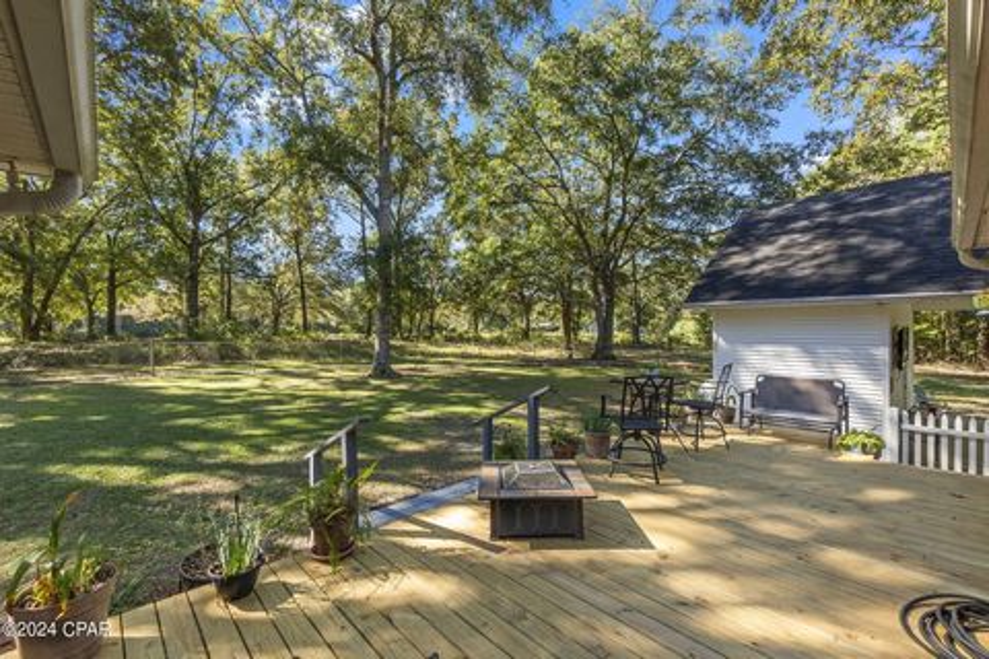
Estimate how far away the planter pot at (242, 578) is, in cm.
240.2
